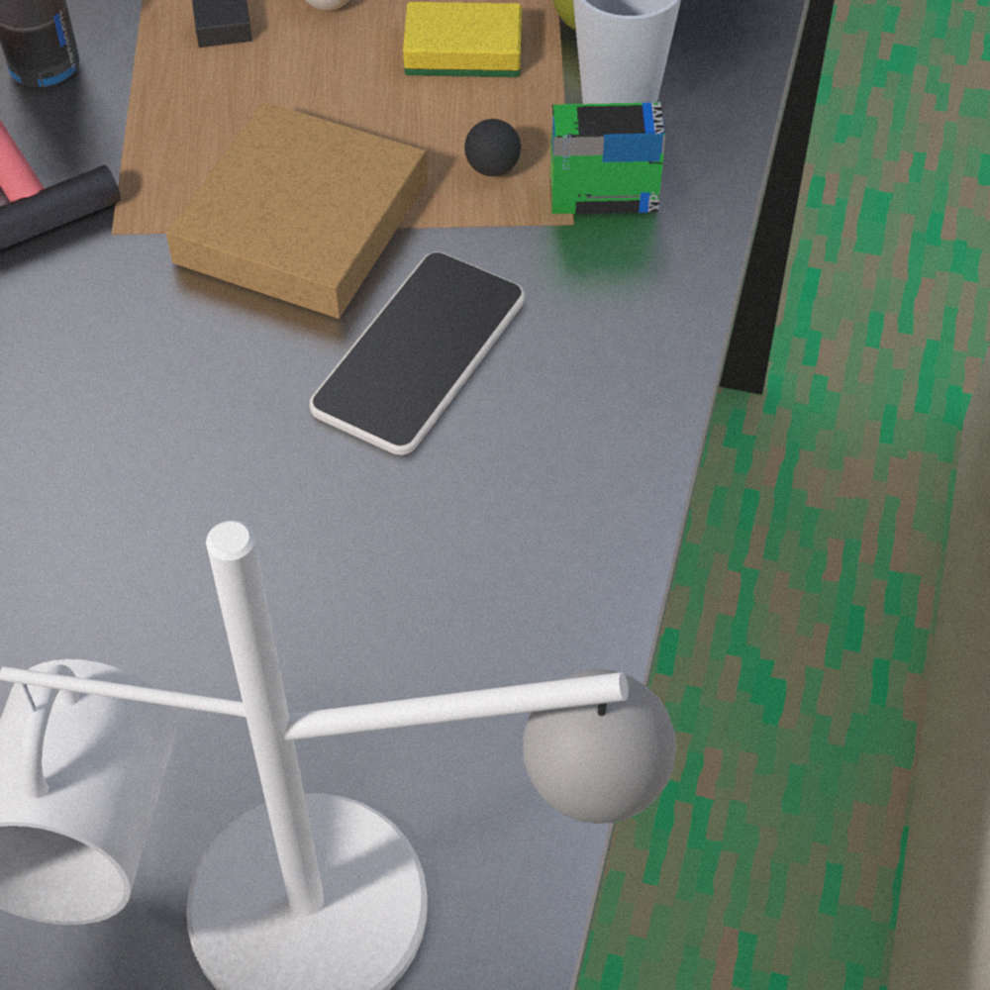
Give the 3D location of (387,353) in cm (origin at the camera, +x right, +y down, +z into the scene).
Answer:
(-7.0, -9.1, 119.5)

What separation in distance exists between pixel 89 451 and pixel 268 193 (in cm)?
22.2

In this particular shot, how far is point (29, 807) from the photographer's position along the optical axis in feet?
2.730

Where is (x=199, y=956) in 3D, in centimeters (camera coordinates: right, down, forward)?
(-15.3, 23.8, 95.3)

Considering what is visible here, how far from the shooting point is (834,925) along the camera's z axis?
6.340 feet

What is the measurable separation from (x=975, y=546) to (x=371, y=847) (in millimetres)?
1093

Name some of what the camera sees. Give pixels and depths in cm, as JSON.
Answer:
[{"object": "box", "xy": [606, 157], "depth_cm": 123.5}, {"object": "sponge", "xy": [462, 40], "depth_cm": 134.7}]

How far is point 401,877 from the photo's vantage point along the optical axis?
97.6 cm

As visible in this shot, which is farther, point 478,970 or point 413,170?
point 413,170

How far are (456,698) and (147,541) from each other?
0.396 metres

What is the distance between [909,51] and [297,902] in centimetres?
210.4

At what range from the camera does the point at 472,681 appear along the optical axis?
1.062 m

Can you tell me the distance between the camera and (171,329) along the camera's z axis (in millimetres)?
1219

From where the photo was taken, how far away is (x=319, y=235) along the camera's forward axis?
122.5 centimetres

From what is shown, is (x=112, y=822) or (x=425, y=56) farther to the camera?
(x=425, y=56)

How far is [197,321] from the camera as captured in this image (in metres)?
1.223

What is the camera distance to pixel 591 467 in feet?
3.777

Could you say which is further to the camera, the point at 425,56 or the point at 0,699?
the point at 425,56
